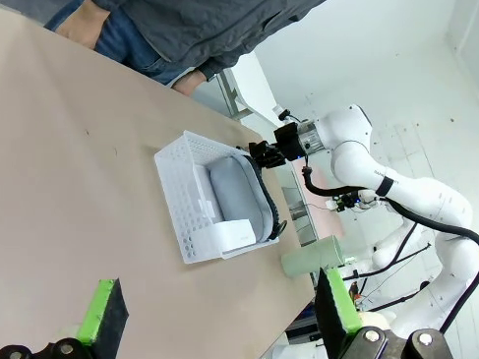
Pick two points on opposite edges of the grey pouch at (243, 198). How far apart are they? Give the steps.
True size ~ 18.5 cm
Endpoints: (224, 159), (265, 240)
Size in pixels = sqrt((265 - 224)**2 + (240 - 159)**2) = 91 px
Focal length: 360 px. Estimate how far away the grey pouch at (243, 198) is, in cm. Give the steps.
Distance = focal length * true size / size in pixels = 360 * 18.5 / 91 = 73.2 cm
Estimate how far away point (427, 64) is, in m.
2.760
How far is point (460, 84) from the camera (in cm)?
256.2
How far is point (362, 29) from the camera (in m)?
2.528
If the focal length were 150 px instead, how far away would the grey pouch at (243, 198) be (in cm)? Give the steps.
Distance = focal length * true size / size in pixels = 150 * 18.5 / 91 = 30.5 cm
